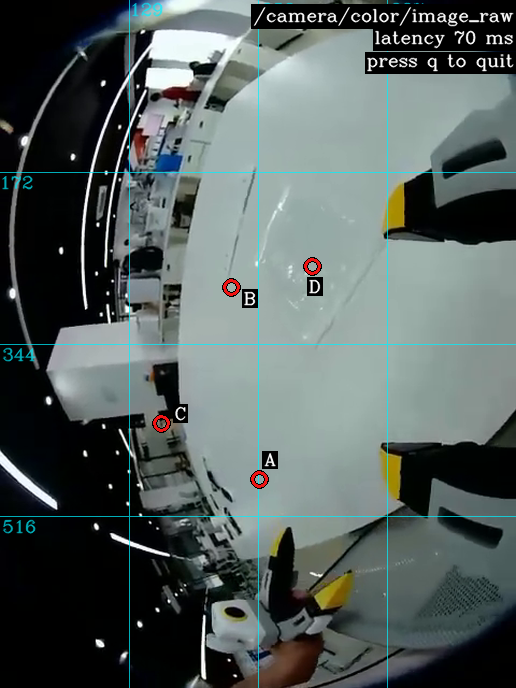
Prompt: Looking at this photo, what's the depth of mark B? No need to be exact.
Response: roughly 2 ft

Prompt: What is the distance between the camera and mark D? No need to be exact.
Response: roughly 1 ft

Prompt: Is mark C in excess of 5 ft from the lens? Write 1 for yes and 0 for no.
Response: 1

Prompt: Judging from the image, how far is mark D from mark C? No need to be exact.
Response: roughly 13 ft

